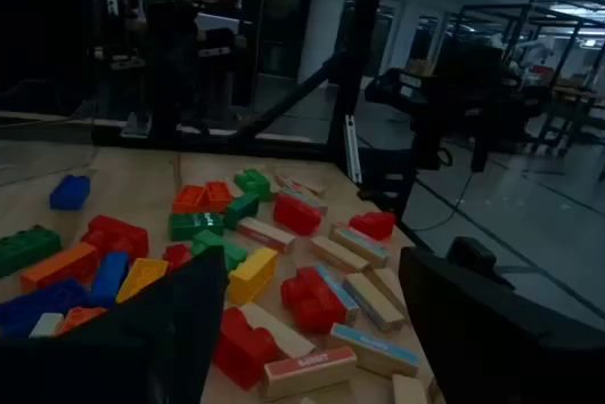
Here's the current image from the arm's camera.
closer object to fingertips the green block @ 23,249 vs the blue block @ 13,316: blue block
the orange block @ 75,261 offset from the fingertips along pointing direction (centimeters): 21.9
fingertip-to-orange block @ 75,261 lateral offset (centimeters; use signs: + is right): -21.5
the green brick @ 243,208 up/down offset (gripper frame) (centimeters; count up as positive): -12.3
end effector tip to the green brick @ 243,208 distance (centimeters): 39.7
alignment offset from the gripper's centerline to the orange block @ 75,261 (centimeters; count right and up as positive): [-21.5, -12.1]
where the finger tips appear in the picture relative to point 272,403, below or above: above
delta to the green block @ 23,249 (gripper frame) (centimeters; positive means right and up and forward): [-27.0, -11.2, 22.6]
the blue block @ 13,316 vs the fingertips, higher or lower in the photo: lower
